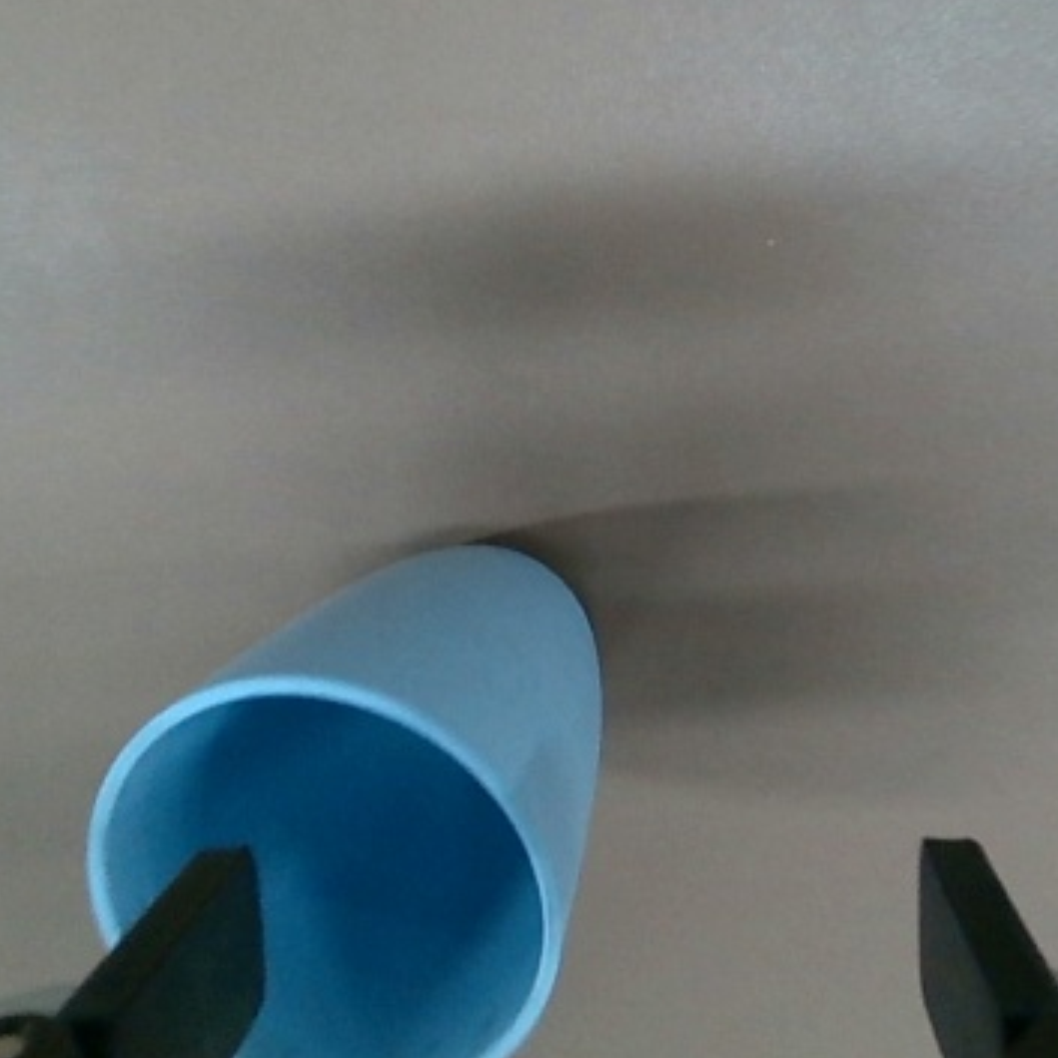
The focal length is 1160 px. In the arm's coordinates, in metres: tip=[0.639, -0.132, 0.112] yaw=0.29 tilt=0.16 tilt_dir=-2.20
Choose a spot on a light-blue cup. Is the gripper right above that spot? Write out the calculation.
Light-blue cup: pixel (397, 753)
Spot straight below the gripper: (680, 591)
Gap right in the picture ≈ -0.065 m
Gap up in the picture ≈ -0.035 m
Picture right, in the arm's axes = (cos(yaw), sin(yaw)) = (cos(0.29), sin(0.29)) = (0.958, 0.286)
Picture up, in the arm's axes = (-sin(yaw), cos(yaw)) = (-0.286, 0.958)
Move = gap right · picture right + gap up · picture up = -0.065 · (0.958, 0.286) + (-0.035) · (-0.286, 0.958) = (-0.052, -0.052) m
Goal = tip + move = (0.639, -0.132) + (-0.052, -0.052) = (0.587, -0.184) m
Length of the move = √((-0.052)² + (-0.052)²) = 0.074 m
Lined up (within 0.02 m)? 0.074 ≥ 0.02, so no
